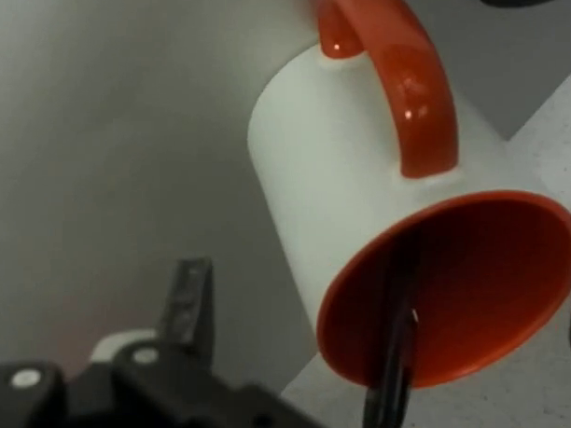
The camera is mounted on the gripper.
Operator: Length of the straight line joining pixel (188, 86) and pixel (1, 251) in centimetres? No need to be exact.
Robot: roughly 10 centimeters
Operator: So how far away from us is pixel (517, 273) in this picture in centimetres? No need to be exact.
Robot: roughly 23 centimeters
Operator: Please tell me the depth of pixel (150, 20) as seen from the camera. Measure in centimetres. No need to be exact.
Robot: roughly 23 centimeters
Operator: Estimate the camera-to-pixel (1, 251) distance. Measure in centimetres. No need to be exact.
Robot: roughly 27 centimeters
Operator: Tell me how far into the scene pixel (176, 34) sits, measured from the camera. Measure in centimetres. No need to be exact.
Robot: roughly 23 centimeters
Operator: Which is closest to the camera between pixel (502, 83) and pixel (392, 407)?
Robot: pixel (392, 407)
